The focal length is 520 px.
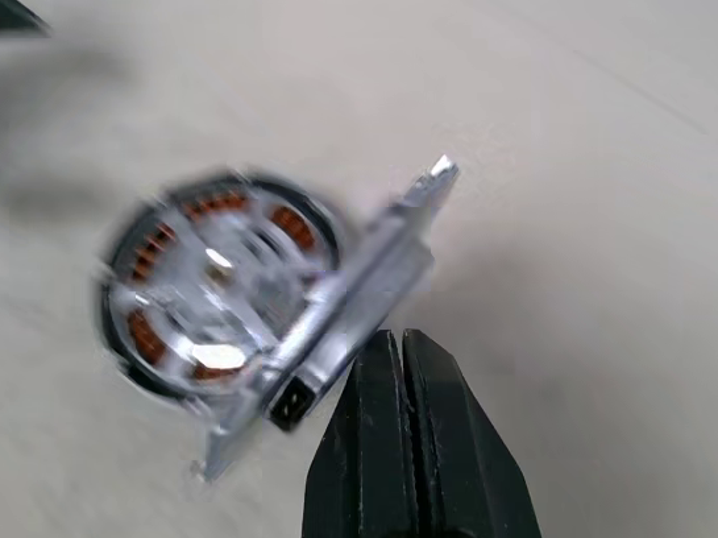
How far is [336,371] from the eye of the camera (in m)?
0.088

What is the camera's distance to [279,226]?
0.176 metres

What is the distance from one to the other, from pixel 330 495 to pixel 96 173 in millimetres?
205

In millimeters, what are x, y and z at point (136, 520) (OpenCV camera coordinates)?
(-71, 80, 161)

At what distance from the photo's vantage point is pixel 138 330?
6.34 inches

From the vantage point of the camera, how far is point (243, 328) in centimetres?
16.0

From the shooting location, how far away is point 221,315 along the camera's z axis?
0.533 feet

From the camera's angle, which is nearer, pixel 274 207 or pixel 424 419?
pixel 424 419

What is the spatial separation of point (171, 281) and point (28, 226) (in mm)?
92

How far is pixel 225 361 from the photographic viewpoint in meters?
0.157

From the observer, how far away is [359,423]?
70mm

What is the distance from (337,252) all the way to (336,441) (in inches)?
4.32

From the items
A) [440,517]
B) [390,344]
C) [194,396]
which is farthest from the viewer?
[194,396]

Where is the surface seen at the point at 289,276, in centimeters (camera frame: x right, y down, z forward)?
(-2.3, 0.2, 16.8)

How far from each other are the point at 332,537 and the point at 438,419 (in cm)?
2.0

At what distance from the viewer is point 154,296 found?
165 mm

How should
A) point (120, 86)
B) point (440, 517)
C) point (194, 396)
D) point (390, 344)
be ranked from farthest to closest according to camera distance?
point (120, 86)
point (194, 396)
point (390, 344)
point (440, 517)

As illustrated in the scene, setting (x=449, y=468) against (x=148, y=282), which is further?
(x=148, y=282)

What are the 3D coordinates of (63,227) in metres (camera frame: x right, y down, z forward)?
(-0.122, -0.017, 0.210)

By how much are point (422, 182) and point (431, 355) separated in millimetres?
43

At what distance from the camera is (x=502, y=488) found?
64mm

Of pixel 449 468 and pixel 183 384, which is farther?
pixel 183 384

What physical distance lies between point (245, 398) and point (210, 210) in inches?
4.11
